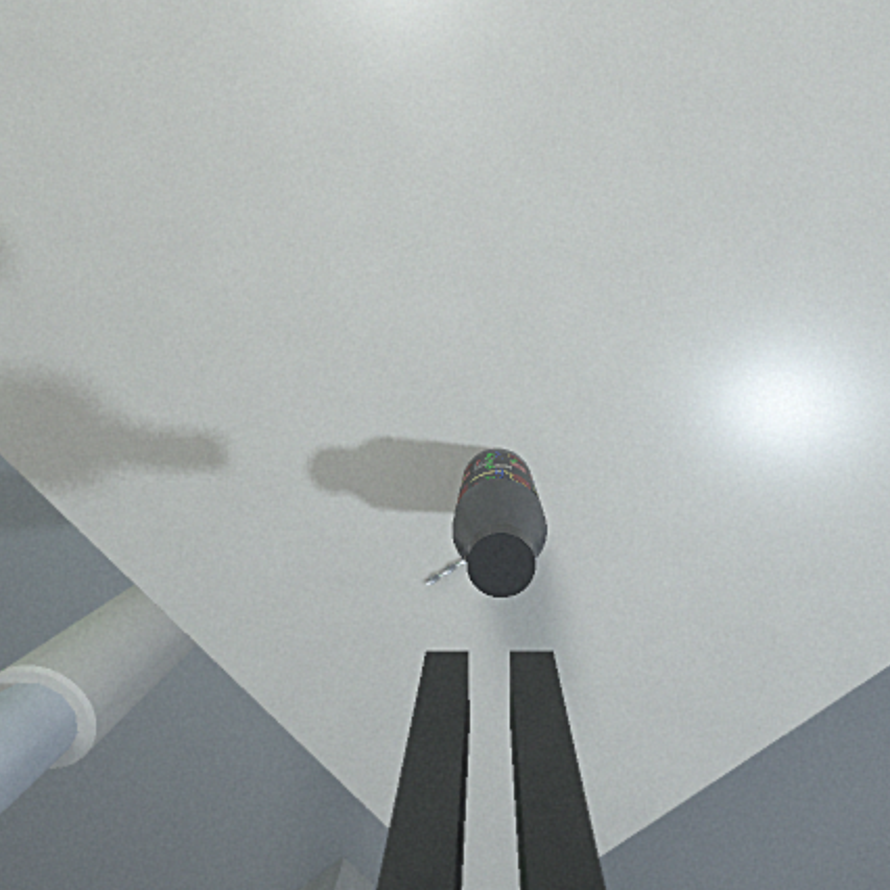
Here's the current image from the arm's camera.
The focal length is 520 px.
Test item: indicate whether the spot at pixel (97, 723) is located left or right of the gripper.
left
Test item: indicate whether the spot at pixel (719, 7) is located left or right of the gripper.
right
Test item: indicate whether the spot at pixel (13, 141) is located left or right of the gripper.
left
